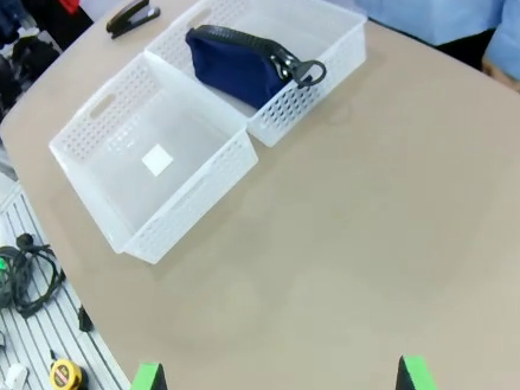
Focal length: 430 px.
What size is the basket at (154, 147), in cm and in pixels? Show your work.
True size ≈ 22.0 cm
Edges: (90, 214), (212, 92)
Size in the image = √((212 − 90)² + (214 − 92)²) = 173 px
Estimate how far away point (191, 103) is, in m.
0.609
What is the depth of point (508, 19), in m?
0.482
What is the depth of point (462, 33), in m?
0.580
